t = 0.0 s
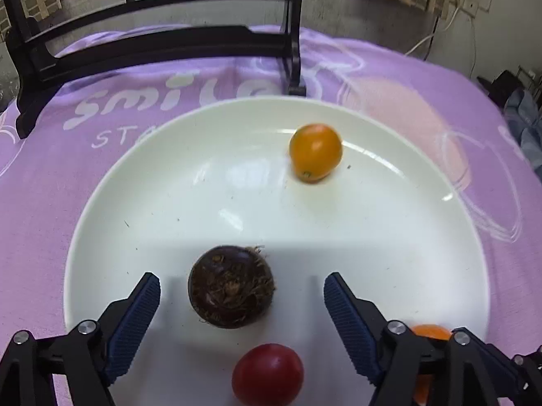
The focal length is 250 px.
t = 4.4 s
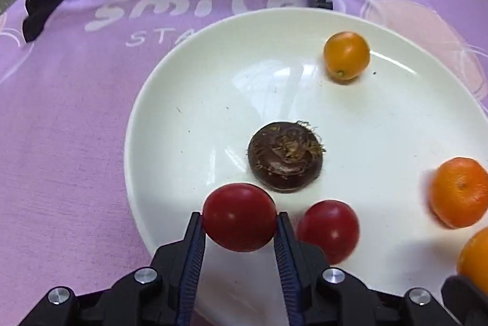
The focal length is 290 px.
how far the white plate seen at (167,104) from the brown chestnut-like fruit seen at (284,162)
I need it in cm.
approximately 8.3 cm
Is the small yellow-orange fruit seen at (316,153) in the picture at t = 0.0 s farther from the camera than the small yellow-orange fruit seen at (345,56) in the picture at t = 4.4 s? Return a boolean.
false
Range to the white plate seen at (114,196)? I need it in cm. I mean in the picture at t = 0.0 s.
approximately 14.2 cm
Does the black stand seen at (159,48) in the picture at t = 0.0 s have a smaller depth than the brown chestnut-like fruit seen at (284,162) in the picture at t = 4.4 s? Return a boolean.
false
